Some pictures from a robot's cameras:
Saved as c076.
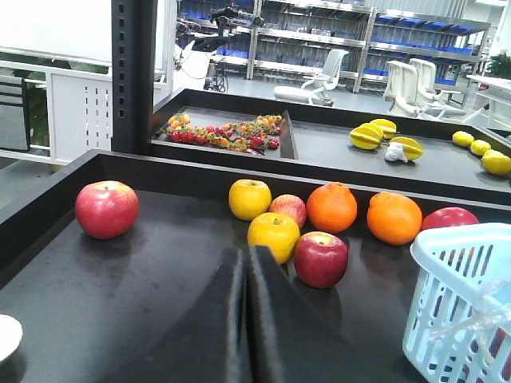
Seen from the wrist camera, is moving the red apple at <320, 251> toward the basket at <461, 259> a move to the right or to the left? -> right
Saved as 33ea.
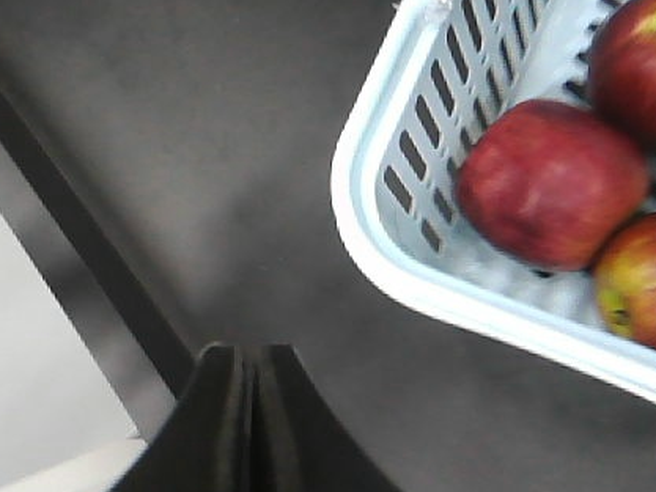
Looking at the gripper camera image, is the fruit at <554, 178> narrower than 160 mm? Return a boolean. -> True
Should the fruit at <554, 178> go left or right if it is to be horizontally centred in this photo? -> left
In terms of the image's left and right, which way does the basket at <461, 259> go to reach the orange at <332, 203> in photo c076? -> left
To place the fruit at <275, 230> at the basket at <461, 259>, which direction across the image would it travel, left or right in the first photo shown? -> right
